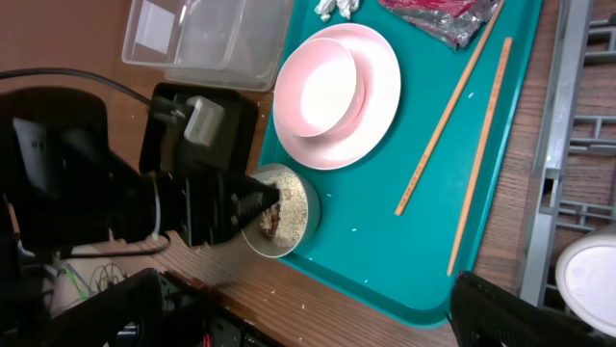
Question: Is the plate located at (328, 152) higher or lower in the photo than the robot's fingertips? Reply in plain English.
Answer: In the photo, the plate located at (328, 152) appears higher than the robot's fingertips.

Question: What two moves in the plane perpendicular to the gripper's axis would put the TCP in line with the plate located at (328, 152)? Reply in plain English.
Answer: You'd move 2.8 cm right and 7.3 cm down.

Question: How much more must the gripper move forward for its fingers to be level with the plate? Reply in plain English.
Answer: Around 30.3 cm to go.

